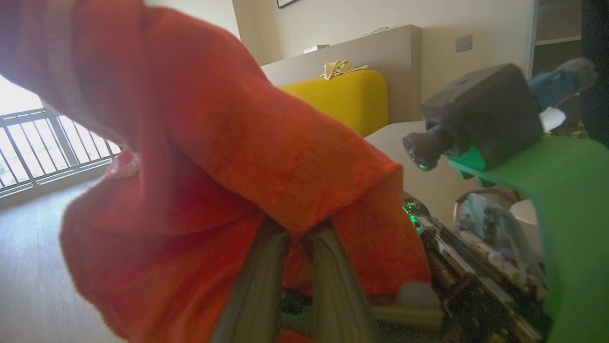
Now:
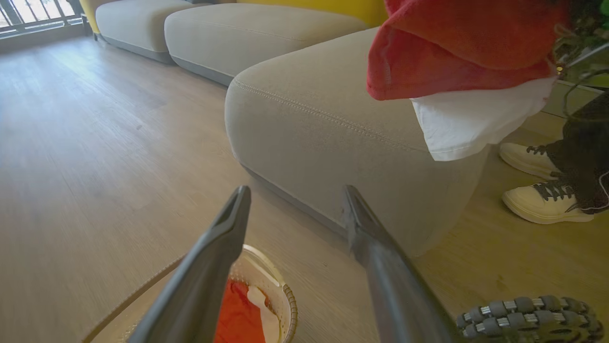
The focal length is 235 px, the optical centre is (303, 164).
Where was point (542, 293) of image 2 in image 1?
out of view
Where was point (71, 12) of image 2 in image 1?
[118, 150]
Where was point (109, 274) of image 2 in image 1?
out of view
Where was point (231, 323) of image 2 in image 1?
out of view
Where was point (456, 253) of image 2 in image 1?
out of view
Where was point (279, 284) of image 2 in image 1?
out of view
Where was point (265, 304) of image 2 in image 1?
out of view
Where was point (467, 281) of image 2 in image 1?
out of view
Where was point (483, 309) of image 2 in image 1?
out of view
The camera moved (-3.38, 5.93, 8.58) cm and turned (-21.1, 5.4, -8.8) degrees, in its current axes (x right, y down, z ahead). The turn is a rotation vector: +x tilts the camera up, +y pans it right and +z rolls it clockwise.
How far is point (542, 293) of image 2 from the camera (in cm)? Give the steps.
In image 1: out of view, so can't triangulate
Depth by eye ≈ 50.6 cm
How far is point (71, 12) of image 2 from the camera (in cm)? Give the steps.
In image 1: (118, 150)
Lens distortion: too large to triangulate
Depth by eye ≈ 240.4 cm
